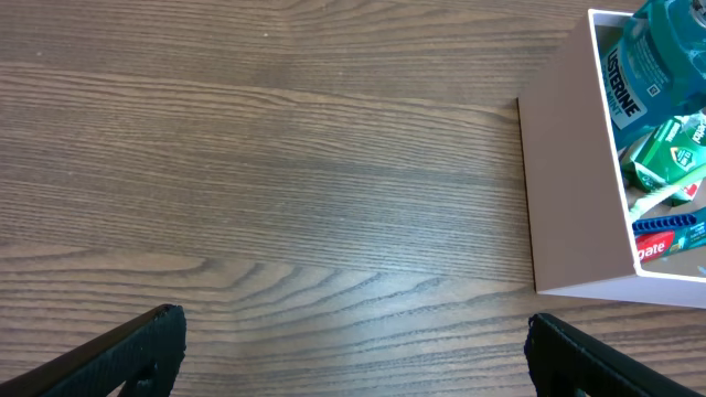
how far forward must the claw go to be level with the mouthwash bottle
Reply in plain English. Answer: To be level with the mouthwash bottle, the gripper must still advance 0.157 metres.
Robot, how far up or down in your own frame do you need to shift to line up with the mouthwash bottle? Reply in plain English. Answer: In the tool frame, the up-or-down offset from the tool line to the mouthwash bottle is 0.051 metres up.
In this wrist-cam shot, is the mouthwash bottle right of the fingers? Answer: yes
